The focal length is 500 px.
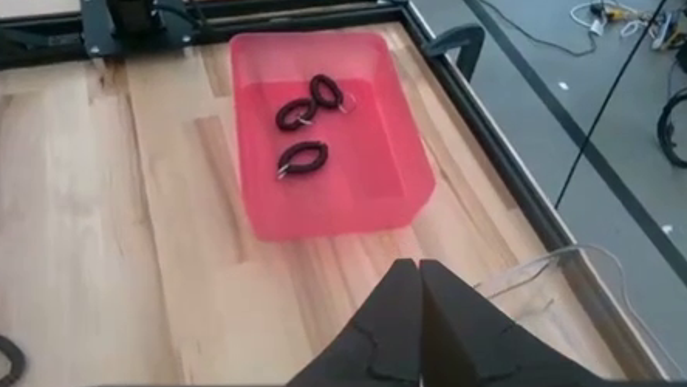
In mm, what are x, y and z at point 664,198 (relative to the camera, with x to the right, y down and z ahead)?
(1149, 19, 1724)

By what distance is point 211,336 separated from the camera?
449 mm

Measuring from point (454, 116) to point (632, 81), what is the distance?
6.207ft

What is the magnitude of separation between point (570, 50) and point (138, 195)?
2191 mm

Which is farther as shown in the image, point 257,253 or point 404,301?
point 257,253

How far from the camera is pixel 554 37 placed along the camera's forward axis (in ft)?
7.420

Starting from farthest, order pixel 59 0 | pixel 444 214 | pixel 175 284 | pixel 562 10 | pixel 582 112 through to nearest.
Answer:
1. pixel 562 10
2. pixel 582 112
3. pixel 59 0
4. pixel 444 214
5. pixel 175 284

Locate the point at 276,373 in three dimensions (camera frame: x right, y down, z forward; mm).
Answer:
(-58, 156, 435)

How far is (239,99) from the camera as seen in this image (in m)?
0.591

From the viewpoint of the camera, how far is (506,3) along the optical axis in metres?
2.394

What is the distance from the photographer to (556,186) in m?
1.714

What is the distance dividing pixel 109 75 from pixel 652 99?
84.86 inches

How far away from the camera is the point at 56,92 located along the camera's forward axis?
0.604 m

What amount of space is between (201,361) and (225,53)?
40.9cm

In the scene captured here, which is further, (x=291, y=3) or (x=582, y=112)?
(x=582, y=112)

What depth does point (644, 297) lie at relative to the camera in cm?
148.0

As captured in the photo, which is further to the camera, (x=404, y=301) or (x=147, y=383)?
(x=147, y=383)

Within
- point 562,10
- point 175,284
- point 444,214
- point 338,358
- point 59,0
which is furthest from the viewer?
point 562,10

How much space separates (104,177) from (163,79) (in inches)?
6.26

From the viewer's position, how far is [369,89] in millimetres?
661

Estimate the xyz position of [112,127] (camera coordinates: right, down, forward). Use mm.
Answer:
(-261, -75, 581)

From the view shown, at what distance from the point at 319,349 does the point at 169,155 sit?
274 millimetres

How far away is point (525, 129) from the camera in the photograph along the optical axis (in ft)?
6.160
